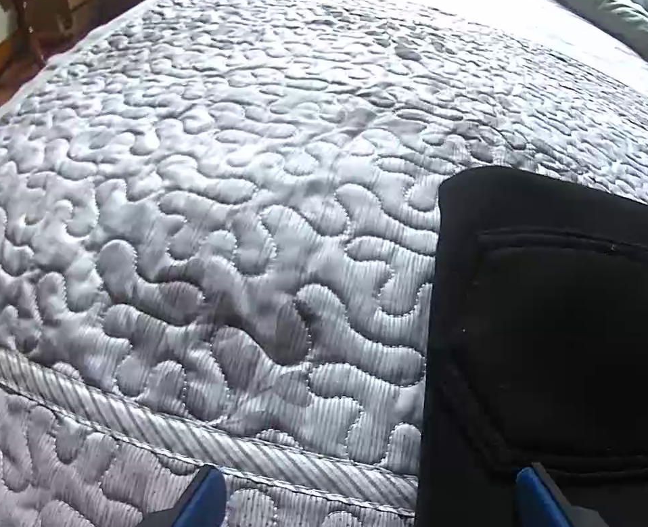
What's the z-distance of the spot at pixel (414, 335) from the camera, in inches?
6.8
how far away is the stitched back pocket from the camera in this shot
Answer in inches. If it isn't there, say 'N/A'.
5.0
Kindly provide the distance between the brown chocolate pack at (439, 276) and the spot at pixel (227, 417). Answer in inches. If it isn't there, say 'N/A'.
N/A
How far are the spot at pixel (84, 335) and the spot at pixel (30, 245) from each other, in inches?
2.9
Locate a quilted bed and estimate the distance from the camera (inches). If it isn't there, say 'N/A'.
(182, 273), 7.1 inches
